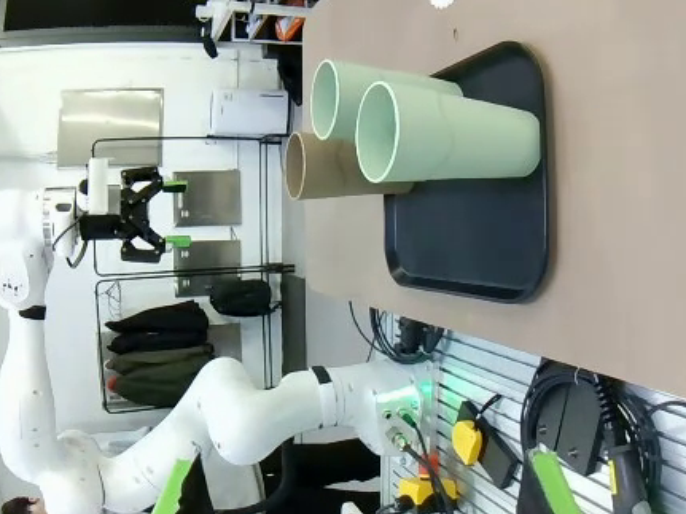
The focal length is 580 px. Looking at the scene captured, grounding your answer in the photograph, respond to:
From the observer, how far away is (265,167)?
442.1 centimetres

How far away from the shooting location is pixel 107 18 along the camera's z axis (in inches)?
166.26

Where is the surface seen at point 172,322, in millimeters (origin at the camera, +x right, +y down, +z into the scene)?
(-1201, 445, 3946)

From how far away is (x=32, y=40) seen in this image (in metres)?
3.98

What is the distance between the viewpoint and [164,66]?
13.728 feet

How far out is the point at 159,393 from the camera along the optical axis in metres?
3.91

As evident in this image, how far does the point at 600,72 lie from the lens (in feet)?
1.45

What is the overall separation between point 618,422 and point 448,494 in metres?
0.43

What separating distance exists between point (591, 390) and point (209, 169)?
3967mm

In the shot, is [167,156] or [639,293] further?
[167,156]

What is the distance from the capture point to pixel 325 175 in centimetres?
69.5

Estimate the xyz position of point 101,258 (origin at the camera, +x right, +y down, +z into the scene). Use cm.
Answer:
(-180.1, -1.5, 407.2)

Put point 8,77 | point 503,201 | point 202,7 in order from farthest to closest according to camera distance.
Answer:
point 8,77, point 202,7, point 503,201

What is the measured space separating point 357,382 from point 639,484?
1.877 feet

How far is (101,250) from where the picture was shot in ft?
13.37

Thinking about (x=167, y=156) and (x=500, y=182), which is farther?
(x=167, y=156)

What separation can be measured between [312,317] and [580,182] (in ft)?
12.11

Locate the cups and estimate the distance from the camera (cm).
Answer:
[451, 129], 47.2 cm
